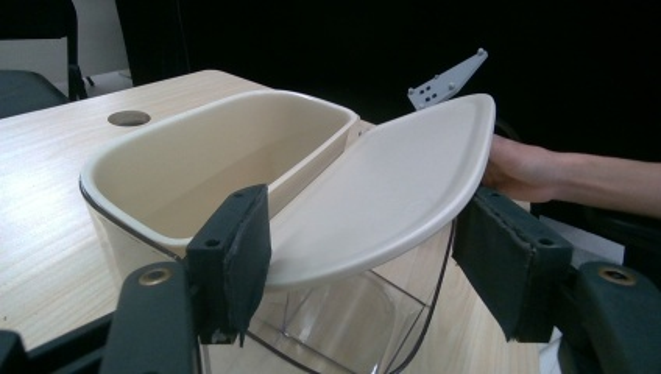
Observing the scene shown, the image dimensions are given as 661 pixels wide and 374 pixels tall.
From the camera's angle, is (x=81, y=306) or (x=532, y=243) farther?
(x=81, y=306)

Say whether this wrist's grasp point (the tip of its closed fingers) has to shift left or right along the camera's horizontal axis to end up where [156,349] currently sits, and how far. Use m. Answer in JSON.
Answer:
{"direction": "left", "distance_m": 0.035}

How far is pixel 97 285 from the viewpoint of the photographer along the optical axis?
24.6 cm

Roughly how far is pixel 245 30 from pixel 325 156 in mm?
1089

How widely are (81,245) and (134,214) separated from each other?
0.152 metres

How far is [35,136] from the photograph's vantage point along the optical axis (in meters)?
0.382

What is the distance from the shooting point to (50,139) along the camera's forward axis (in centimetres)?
38.2

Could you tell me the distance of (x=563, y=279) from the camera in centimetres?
6.8

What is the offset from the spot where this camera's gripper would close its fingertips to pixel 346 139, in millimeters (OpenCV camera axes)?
(1, -38, 100)

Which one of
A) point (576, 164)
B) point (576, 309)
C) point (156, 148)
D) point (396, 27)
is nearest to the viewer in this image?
point (576, 309)

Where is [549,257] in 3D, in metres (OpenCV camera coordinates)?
(0.043, 0.014, 0.067)

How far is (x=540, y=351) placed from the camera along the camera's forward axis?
266 mm

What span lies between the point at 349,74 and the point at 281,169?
2.439 feet

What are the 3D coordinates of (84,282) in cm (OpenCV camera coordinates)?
(-18.0, 7.0, 24.5)

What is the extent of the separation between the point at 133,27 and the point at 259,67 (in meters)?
0.778

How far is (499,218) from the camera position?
0.080 metres

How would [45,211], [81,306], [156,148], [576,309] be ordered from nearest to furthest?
[576,309]
[156,148]
[81,306]
[45,211]

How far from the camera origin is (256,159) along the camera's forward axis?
0.820 feet

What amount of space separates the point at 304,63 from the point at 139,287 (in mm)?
1021

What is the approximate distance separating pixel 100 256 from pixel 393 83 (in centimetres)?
77.8

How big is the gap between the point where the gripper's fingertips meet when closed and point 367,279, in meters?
0.198

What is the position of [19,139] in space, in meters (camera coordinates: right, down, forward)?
(-0.345, -0.053, 0.372)

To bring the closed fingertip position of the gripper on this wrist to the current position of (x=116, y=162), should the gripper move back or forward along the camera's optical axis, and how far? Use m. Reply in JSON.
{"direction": "forward", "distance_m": 0.038}

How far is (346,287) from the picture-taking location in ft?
0.935

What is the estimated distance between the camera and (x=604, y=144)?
712 mm

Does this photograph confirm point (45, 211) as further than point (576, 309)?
Yes

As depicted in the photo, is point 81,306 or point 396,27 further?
point 396,27
